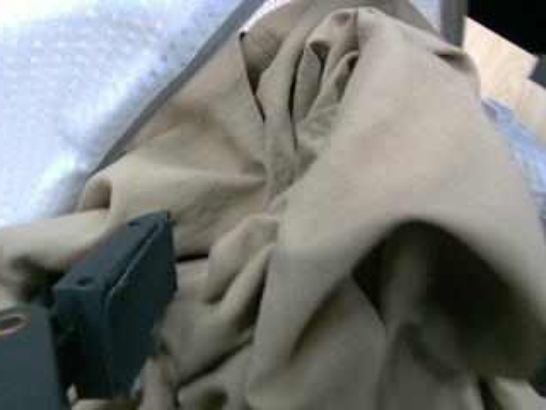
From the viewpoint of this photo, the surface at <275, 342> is 74 mm away.
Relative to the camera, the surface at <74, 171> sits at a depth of 220 mm.
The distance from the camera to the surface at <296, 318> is 74 mm.
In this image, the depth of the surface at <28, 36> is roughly 261 mm.
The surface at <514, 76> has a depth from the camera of 320 mm.
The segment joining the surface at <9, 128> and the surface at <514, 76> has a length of 391 mm.
